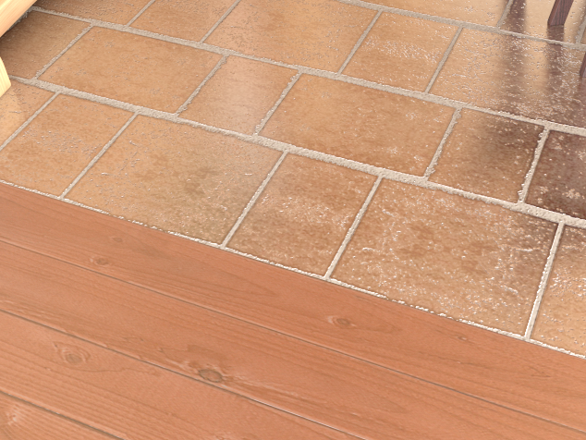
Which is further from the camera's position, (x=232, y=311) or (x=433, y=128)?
(x=433, y=128)

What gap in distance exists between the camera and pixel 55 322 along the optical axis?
6.74 ft

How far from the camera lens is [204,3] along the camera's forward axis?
305 cm

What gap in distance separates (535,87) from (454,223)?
2.21ft

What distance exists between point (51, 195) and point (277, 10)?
3.66 feet

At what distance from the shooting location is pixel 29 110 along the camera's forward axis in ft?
8.72

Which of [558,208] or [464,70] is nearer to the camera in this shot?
[558,208]

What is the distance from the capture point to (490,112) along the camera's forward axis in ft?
8.25

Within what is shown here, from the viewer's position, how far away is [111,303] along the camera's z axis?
2.09 metres

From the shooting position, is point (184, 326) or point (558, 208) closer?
point (184, 326)

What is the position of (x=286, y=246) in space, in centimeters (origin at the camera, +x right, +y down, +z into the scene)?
(-2, 7, 218)

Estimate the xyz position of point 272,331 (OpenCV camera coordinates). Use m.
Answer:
(-0.05, 0.27, 1.99)

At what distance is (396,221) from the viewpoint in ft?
7.28

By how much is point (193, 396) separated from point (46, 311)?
0.47m

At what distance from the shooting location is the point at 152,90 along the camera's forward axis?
269 cm

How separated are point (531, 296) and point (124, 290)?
1.03 meters

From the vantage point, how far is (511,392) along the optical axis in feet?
6.01

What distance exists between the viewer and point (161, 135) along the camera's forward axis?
253cm

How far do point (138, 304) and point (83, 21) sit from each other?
1.36m

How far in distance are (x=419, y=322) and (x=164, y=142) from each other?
99cm

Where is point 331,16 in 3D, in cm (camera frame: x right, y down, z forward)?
(14, -73, 294)

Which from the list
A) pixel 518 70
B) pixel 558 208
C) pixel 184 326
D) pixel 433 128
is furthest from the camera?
pixel 518 70

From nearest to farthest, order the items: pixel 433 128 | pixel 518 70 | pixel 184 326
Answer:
pixel 184 326
pixel 433 128
pixel 518 70
